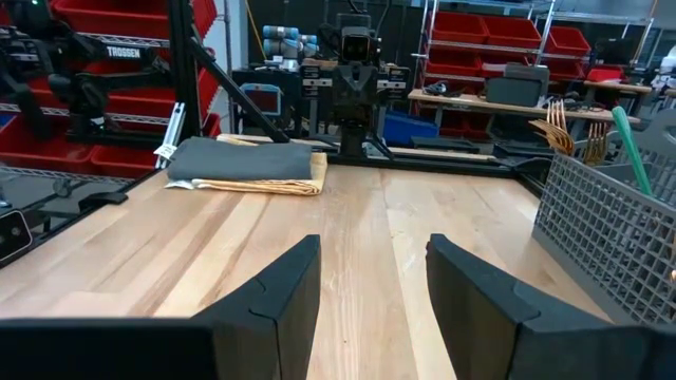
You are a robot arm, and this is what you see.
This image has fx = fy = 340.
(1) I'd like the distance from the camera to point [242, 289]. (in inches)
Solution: 2.7 inches
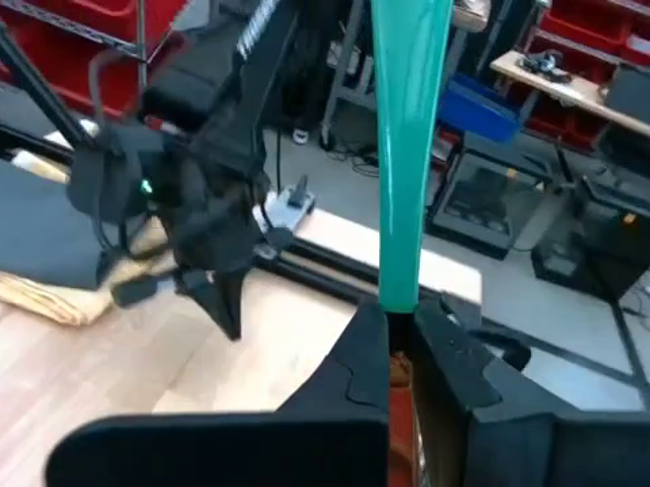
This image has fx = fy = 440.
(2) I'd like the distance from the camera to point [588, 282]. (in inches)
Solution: 90.6 inches
